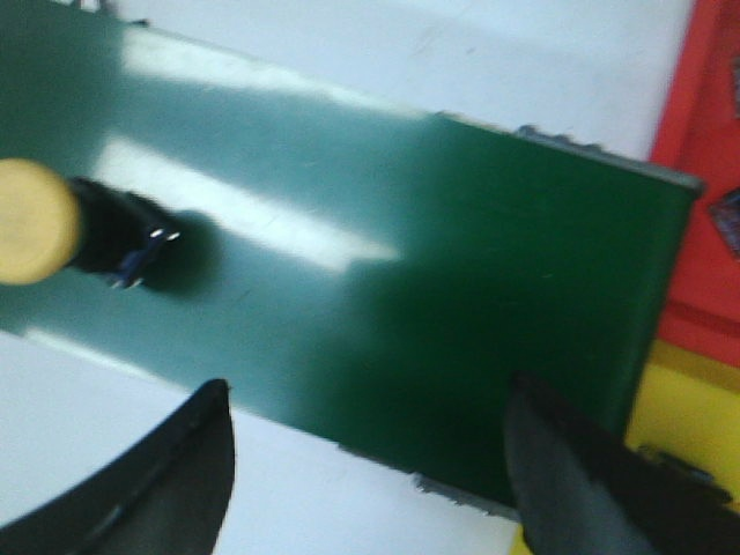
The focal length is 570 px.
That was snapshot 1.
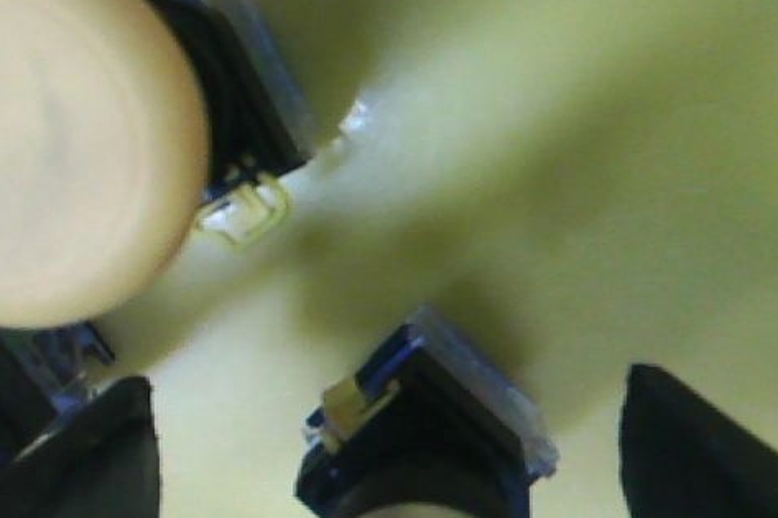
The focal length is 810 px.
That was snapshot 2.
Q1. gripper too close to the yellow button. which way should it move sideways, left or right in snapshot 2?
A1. Right

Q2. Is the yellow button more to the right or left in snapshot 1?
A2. Left

